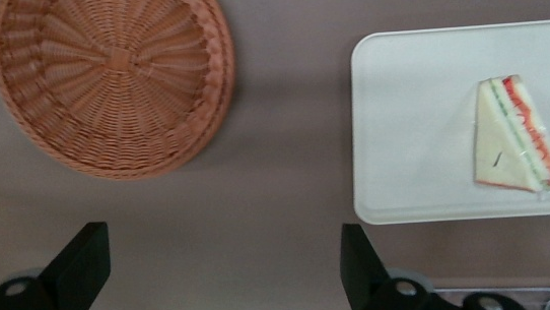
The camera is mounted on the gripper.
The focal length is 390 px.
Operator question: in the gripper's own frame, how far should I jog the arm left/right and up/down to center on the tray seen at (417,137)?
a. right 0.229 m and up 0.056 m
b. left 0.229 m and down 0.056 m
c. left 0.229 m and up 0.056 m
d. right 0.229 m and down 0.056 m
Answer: d. right 0.229 m and down 0.056 m
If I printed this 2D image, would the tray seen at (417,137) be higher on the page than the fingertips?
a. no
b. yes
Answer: b. yes
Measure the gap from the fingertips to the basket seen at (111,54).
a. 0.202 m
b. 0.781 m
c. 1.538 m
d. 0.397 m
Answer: d. 0.397 m
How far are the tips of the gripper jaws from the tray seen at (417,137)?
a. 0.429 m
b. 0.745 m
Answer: a. 0.429 m
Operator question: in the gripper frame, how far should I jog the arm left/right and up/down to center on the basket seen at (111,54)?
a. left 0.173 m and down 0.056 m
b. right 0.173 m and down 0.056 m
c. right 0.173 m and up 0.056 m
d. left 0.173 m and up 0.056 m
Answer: d. left 0.173 m and up 0.056 m
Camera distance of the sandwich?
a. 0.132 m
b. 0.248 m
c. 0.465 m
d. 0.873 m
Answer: c. 0.465 m
